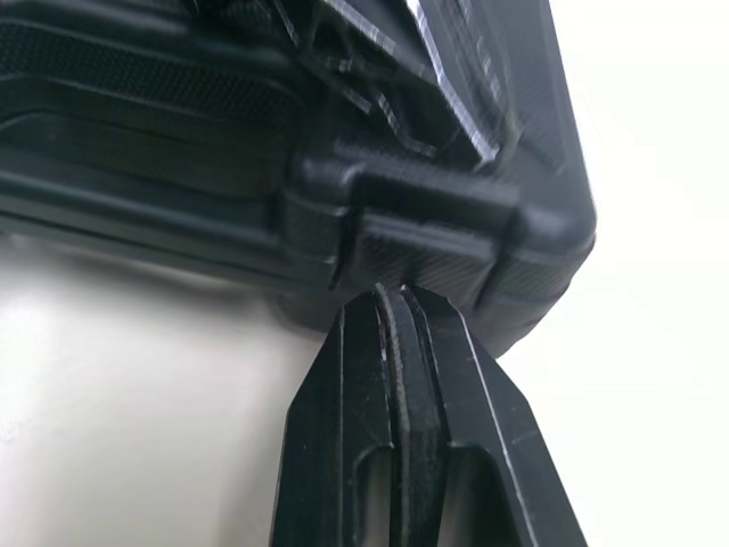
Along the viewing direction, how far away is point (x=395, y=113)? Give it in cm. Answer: 7.4 centimetres
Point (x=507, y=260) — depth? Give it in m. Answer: 0.090 metres
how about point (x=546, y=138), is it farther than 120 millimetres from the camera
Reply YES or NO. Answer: NO
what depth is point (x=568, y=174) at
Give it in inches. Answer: 3.7 inches
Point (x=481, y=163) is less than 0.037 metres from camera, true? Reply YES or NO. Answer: NO
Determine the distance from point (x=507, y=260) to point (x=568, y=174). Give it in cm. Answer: 2.3 centimetres
